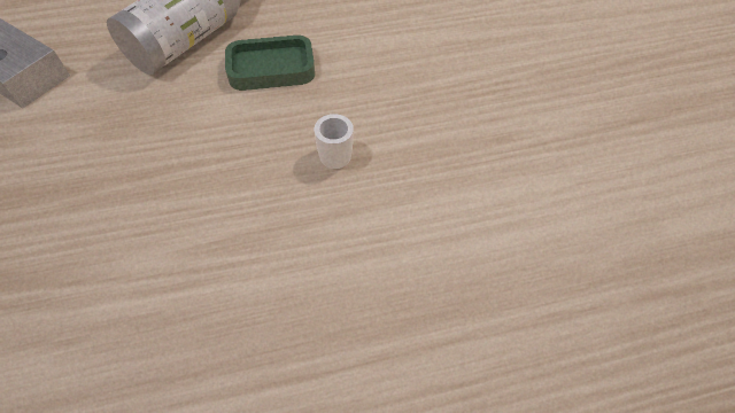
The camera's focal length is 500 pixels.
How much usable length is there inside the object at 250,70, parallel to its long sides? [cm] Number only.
7.5
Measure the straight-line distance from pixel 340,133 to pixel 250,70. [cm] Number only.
13.4
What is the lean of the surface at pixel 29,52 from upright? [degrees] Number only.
90
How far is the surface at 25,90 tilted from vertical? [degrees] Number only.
0
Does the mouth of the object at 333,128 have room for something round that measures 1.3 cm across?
Yes.
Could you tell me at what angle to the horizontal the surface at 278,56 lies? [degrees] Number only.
0
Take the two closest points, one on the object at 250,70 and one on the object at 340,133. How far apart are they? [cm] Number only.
8.3
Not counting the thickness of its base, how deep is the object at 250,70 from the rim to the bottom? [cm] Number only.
1.0
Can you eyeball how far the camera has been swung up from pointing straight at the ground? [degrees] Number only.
33
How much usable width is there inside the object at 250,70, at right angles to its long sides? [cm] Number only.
4.4
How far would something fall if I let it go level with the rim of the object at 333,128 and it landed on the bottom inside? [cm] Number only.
3.2
